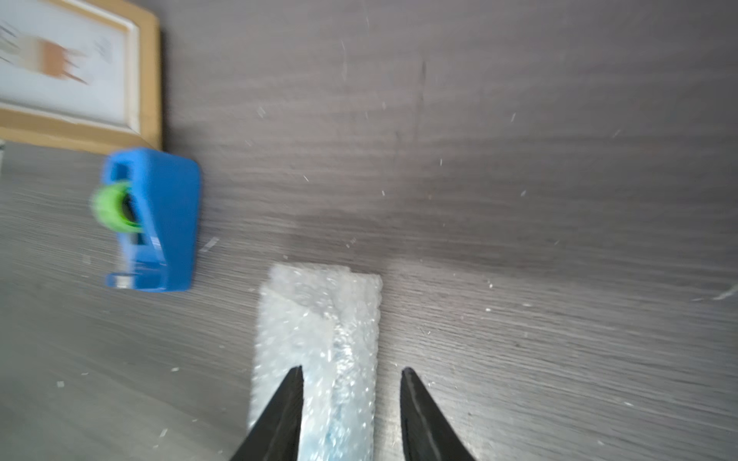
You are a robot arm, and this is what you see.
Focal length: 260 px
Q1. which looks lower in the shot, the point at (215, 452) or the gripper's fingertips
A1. The point at (215, 452) is lower in the shot.

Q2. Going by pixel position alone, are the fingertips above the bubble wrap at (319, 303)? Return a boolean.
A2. False.

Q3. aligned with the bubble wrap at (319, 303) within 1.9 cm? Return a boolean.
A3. false

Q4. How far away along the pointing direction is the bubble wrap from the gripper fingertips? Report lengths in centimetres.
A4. Moving straight along its axis, the tool tip reaches the level of the bubble wrap after 6.1 cm.

